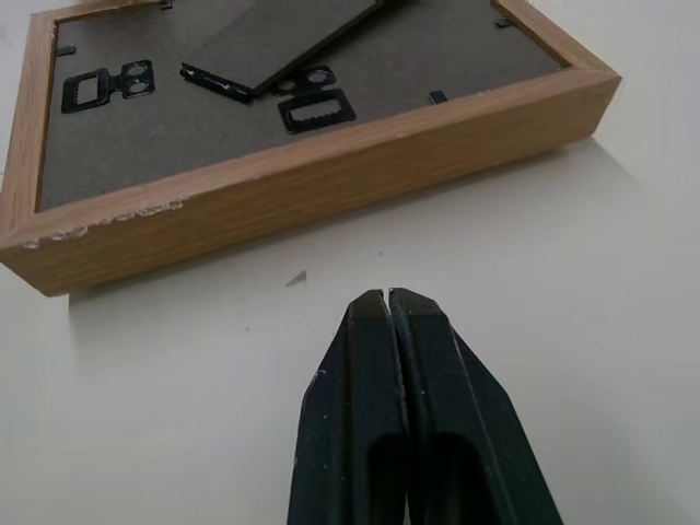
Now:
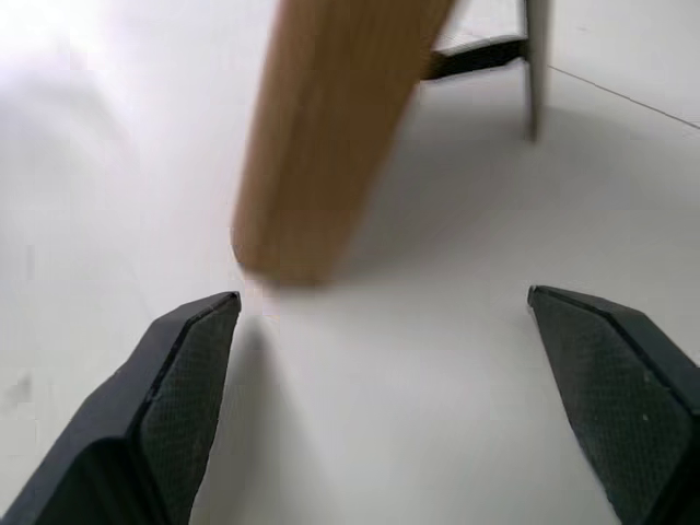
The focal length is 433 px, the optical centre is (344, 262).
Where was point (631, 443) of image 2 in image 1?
on the gripper
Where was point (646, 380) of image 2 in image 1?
on the gripper
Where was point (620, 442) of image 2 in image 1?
on the gripper
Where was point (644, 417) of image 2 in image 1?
on the gripper
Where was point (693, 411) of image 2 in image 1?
on the gripper
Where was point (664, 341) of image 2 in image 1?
on the gripper
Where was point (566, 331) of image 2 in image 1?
on the gripper
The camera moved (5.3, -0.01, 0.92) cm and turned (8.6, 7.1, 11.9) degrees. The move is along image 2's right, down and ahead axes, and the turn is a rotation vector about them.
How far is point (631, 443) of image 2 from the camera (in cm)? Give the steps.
Same point in image 1: it moves with the camera, so can't triangulate
Estimated depth ≈ 6.7 cm
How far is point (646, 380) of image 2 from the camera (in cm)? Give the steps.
Same point in image 1: it moves with the camera, so can't triangulate
Estimated depth ≈ 6.4 cm
